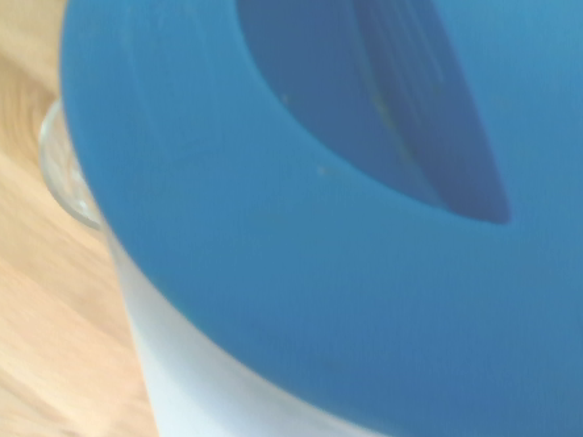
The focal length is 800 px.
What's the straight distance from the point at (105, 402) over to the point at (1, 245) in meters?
0.117
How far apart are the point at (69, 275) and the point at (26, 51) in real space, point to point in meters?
0.152
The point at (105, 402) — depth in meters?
0.495
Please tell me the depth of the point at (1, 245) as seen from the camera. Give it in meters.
0.507
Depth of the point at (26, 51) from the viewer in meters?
0.534
